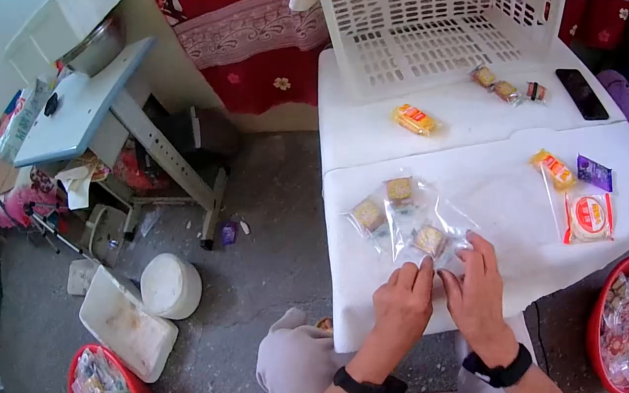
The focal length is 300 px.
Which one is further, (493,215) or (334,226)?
(334,226)

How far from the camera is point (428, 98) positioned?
1.777 ft

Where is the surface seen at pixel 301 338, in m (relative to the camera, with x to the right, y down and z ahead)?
(-0.025, 0.208, 0.412)

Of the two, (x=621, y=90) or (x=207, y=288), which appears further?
(x=207, y=288)

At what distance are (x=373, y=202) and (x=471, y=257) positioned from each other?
18.4cm

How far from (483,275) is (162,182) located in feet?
3.82

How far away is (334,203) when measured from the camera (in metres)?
0.50

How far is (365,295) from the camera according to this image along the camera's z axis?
414 millimetres

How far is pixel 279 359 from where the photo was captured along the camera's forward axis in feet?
1.26

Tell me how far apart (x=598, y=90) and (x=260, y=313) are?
1.11 metres

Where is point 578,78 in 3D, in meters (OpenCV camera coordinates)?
(0.991, -0.461, 0.767)

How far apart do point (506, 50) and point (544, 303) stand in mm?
755

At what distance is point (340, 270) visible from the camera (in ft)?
1.46

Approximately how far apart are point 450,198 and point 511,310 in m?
0.22

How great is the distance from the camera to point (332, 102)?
0.62 m

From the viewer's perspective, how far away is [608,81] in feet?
1.37

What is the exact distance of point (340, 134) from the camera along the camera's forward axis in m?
0.56

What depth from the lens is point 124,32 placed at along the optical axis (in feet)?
2.11

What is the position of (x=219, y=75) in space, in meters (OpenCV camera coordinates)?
(-0.333, -0.402, 0.934)

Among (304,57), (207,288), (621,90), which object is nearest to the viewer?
(621,90)

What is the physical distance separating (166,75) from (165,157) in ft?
1.03

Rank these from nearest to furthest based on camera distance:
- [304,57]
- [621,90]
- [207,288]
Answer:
1. [621,90]
2. [304,57]
3. [207,288]
